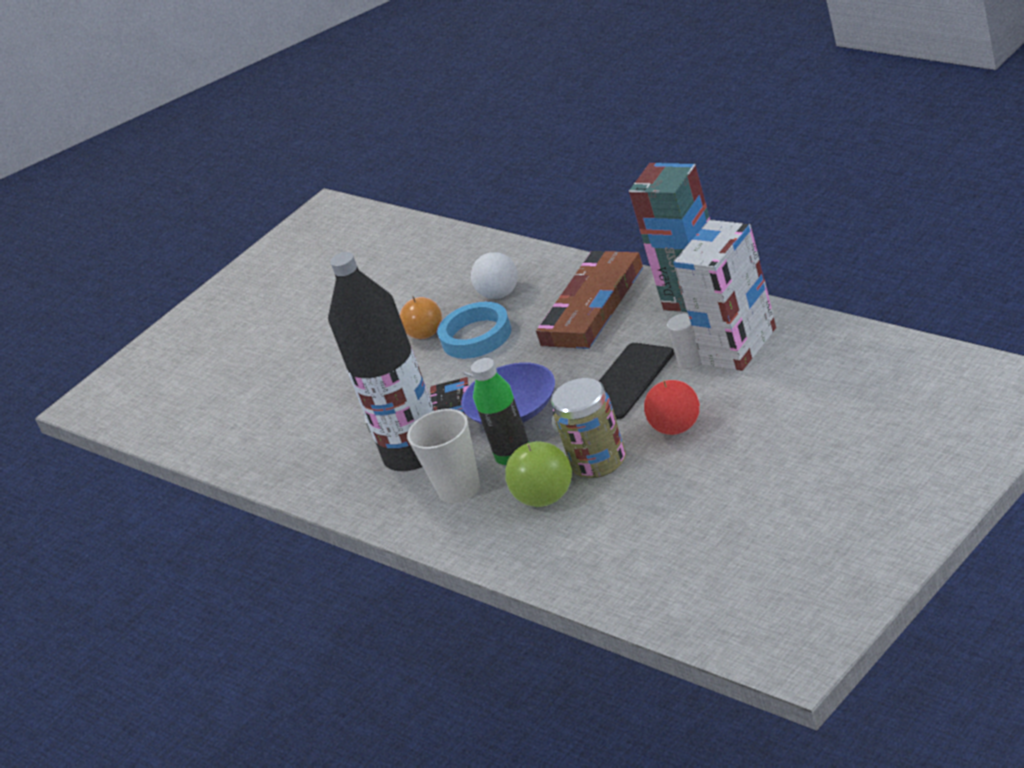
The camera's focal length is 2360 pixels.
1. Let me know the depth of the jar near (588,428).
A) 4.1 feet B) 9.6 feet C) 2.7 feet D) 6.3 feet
B
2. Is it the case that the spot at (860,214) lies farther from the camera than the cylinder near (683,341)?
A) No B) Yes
B
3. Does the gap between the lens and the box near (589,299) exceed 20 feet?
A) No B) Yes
A
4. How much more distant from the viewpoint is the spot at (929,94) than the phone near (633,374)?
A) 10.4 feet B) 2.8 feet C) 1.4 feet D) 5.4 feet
D
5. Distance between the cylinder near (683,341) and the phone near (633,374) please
0.3 feet
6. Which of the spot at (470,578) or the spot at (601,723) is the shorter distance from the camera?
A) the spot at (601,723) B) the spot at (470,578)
B
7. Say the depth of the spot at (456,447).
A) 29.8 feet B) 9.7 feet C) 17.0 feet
B
